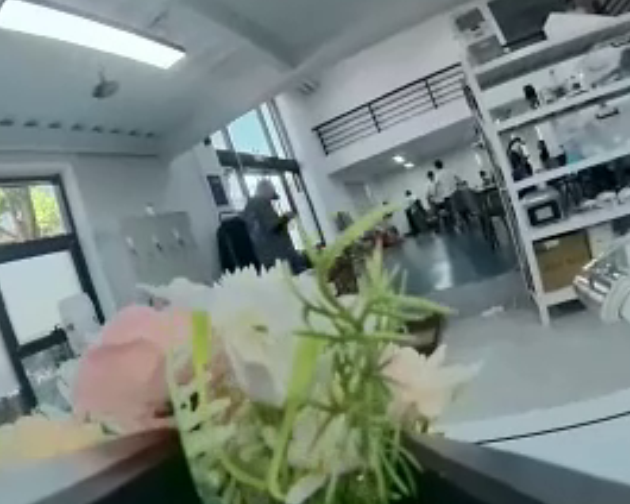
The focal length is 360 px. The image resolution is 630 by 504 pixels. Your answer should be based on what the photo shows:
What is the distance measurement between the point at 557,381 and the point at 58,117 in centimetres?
411.1

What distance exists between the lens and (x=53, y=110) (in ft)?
8.15

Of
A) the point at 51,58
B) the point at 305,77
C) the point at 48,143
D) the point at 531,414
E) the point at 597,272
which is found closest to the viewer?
the point at 597,272

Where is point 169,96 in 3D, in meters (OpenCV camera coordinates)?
(-1.409, -1.545, 3.195)

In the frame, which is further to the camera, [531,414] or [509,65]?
[509,65]

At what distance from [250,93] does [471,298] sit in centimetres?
283.7

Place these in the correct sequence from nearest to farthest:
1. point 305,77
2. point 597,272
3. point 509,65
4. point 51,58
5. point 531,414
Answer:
point 597,272 < point 531,414 < point 51,58 < point 509,65 < point 305,77

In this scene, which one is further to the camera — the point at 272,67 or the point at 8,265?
the point at 272,67

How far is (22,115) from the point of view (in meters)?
2.31

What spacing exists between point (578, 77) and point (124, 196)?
4316 millimetres

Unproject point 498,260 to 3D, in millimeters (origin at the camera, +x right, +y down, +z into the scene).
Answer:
(1816, 77, 3363)

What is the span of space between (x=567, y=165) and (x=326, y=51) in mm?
2203

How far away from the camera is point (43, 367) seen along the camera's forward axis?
8.008 feet

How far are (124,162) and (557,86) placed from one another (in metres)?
4.17

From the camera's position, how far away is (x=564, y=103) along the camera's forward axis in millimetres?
2071

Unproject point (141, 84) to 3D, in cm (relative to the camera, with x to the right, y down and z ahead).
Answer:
(-150.8, -149.0, 277.7)

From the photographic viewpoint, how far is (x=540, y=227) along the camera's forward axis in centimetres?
231.3

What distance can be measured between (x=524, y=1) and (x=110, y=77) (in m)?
7.76

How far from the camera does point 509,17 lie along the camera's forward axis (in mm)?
6212

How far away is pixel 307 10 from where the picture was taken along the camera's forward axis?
8.677 ft

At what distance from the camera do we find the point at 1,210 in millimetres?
2442

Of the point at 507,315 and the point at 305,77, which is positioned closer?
the point at 507,315

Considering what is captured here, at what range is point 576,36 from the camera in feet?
6.44
